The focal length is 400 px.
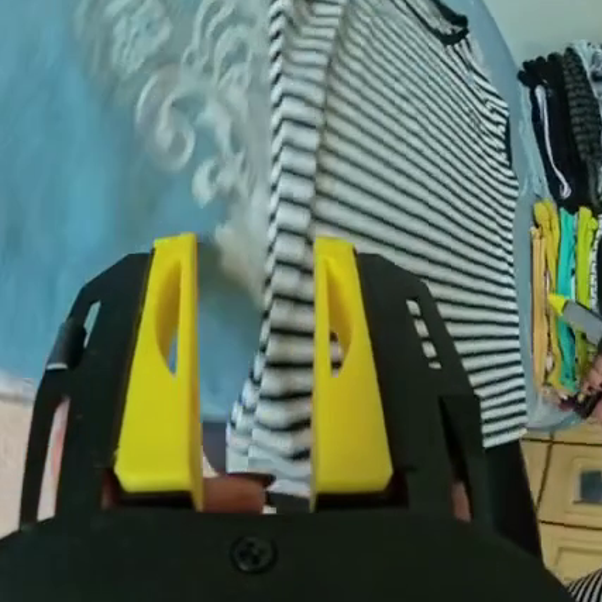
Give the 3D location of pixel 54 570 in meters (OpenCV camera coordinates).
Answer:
(-0.035, 0.041, 0.044)

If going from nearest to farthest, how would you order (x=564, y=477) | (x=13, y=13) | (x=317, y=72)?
(x=13, y=13) → (x=317, y=72) → (x=564, y=477)

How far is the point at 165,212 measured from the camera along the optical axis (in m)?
0.211

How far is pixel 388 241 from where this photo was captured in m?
0.374

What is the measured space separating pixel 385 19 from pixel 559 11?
0.922m

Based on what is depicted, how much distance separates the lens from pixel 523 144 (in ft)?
3.068

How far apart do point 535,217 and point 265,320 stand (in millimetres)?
896

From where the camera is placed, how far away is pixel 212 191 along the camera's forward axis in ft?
0.772

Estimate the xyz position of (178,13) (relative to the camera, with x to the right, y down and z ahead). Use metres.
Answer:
(-0.081, -0.195, 0.214)

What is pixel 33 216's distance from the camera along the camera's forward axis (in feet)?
0.516

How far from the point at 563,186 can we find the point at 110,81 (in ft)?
3.762

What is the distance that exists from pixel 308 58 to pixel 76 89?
0.661ft

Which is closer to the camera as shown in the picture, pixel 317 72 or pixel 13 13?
pixel 13 13

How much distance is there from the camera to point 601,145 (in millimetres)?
840

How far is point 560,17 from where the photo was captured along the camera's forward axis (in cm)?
85.4

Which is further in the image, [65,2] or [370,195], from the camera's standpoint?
[370,195]

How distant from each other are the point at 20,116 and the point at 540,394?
980mm

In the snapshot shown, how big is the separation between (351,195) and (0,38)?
283 millimetres

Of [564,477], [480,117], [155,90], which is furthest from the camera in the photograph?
[564,477]

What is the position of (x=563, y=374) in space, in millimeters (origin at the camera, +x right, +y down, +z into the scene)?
(564, 169, 748)

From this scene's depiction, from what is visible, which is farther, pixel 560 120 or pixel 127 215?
pixel 560 120

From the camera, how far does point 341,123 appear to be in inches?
12.92

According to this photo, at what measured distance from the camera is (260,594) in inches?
1.86
